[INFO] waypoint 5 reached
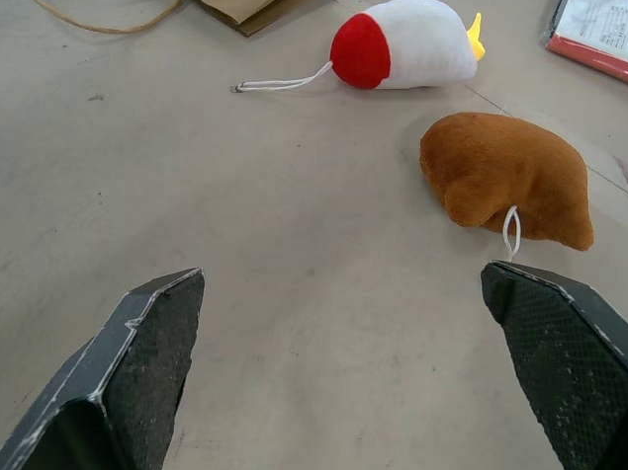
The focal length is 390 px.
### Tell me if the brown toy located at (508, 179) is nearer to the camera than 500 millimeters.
yes

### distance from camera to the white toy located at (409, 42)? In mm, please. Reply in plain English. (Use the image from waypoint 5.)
257 millimeters from the camera.

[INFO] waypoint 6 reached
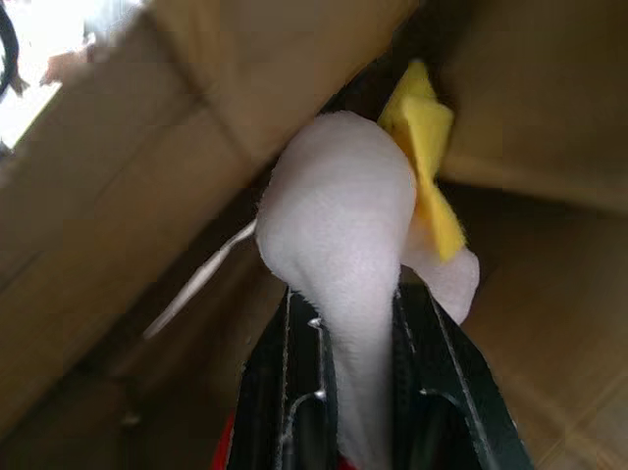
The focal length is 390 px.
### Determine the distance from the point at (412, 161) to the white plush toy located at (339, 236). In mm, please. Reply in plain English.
It comes to 34 millimeters.

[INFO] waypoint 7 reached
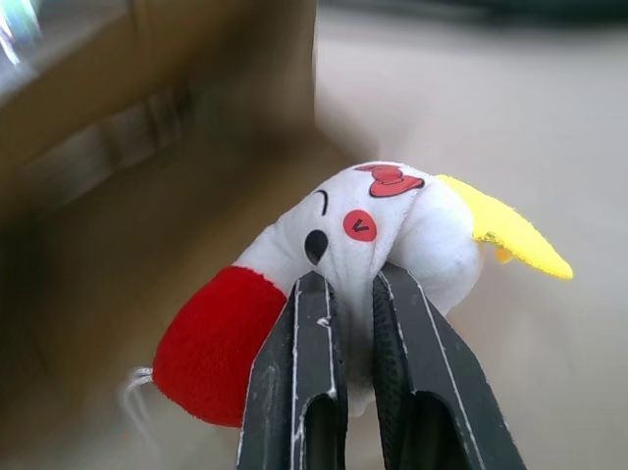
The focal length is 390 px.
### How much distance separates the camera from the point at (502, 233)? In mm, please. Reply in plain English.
About 107 millimeters.

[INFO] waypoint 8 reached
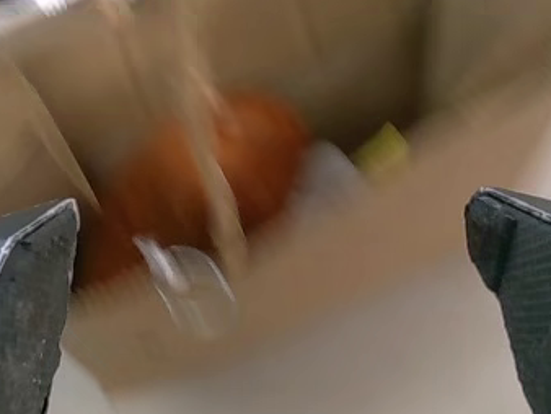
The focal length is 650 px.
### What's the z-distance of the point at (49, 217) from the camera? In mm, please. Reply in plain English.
Around 88 millimeters.

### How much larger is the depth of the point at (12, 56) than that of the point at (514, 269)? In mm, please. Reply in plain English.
118 millimeters farther.

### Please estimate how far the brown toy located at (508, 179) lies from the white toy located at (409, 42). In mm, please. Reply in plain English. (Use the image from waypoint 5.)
About 117 millimeters apart.

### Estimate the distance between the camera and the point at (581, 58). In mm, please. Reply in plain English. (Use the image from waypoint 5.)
338 millimeters, roughly.

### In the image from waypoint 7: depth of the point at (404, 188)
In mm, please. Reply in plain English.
It's roughly 97 millimeters from the lens.

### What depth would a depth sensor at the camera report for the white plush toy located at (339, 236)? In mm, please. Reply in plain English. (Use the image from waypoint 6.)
The white plush toy located at (339, 236) sits about 68 millimeters away.

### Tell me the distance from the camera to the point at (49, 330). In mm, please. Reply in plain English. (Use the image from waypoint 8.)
Roughly 87 millimeters from the viewpoint.

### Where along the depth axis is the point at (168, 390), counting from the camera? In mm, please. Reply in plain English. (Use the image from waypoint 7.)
Roughly 91 millimeters from the viewpoint.

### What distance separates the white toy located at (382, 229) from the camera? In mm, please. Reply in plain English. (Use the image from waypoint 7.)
It's about 90 millimeters away.

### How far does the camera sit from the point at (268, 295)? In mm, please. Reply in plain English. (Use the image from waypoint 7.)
96 millimeters from the camera.

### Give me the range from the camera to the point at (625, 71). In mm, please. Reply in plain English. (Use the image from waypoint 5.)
330 millimeters.

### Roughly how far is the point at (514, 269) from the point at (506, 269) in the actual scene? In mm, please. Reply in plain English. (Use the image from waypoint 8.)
Just about 3 millimeters.

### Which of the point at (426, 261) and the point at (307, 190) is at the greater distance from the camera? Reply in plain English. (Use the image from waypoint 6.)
That's the point at (426, 261).

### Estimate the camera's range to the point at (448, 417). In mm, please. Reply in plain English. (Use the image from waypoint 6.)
The camera is 60 millimeters from the point at (448, 417).

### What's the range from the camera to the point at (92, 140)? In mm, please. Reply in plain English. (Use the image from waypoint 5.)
It's about 225 millimeters away.

